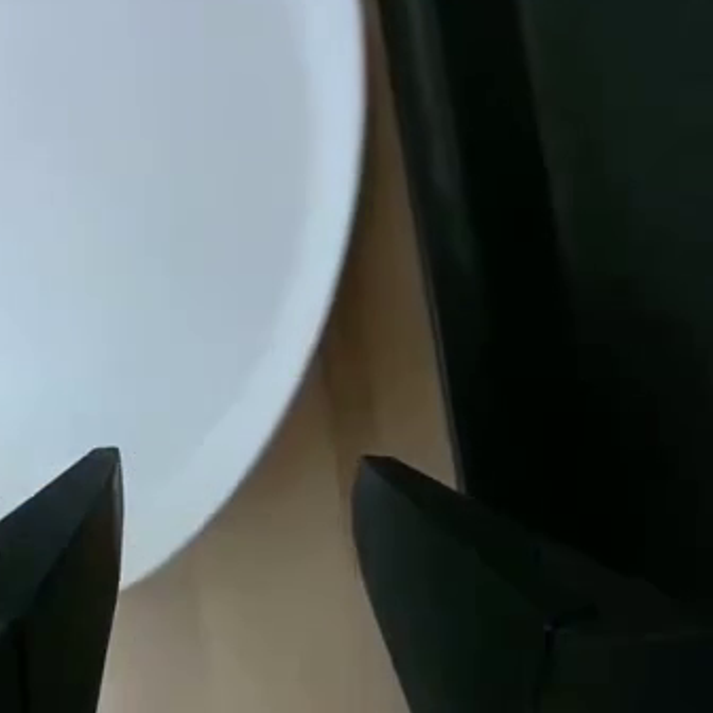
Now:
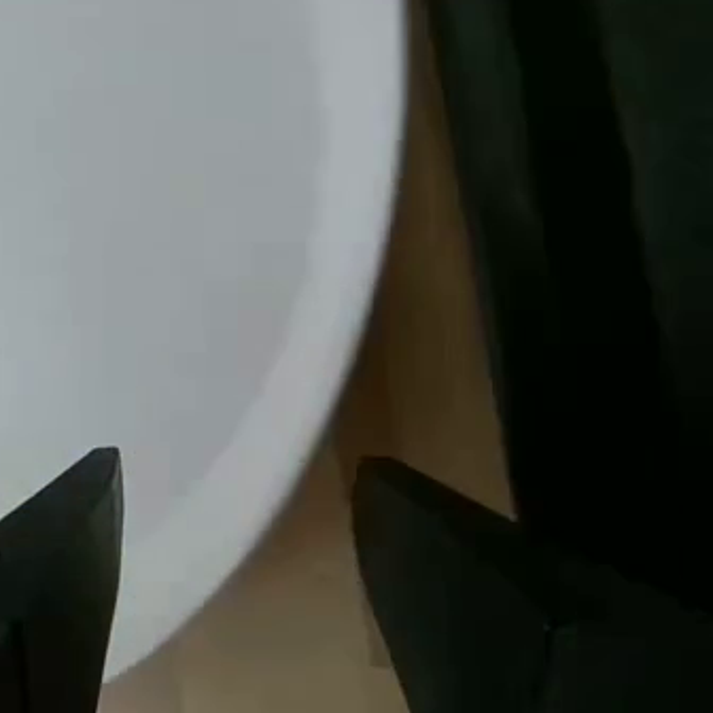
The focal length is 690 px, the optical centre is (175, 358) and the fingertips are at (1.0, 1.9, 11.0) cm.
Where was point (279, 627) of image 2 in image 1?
[275, 547]
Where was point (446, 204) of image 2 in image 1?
[401, 206]
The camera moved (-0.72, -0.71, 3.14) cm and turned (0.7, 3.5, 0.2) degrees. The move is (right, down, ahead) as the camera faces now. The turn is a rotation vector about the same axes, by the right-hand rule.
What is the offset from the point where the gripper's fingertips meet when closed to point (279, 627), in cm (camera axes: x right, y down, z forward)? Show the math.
Same point in image 1: (275, 547)
Lens distortion: small
Corrected for the turn = (275, 547) rotated by (-0.7, -3.5, -0.2) degrees = (233, 554)
Shift in y = 554 − 627 = -73 px
Pixels from centre = 554 − 358 = 196 px
Depth = (focal length × move down − pixels from centre × move ahead) / shift = (690 × (-0.71) − 196 × 3.14) / (-73) = (-489.9 − 615.44) / (-73) = -1105.34 / (-73) = 15.1 cm
Right of the camera = (x − centre x) × depth / focal length = (279 − 175) × 15.1 / 690 = 2.3 cm
Down from the camera = (y − centre y) × depth / focal length = (627 − 358) × 15.1 / 690 = 5.9 cm
From the fingertips = (right, down, depth) − fingertips = (2.3, 5.9, 15.1) − (1.0, 1.9, 11.0) = (1.3, 4.0, 4.1) cm
Between the fingers? no
